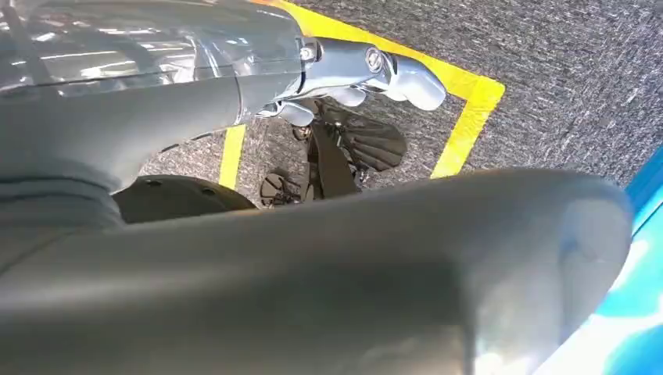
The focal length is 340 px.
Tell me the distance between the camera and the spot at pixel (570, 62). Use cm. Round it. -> 27 centimeters
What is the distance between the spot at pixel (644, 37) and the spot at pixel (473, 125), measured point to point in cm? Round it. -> 13 centimeters
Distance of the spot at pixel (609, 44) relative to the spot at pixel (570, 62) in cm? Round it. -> 3 centimeters
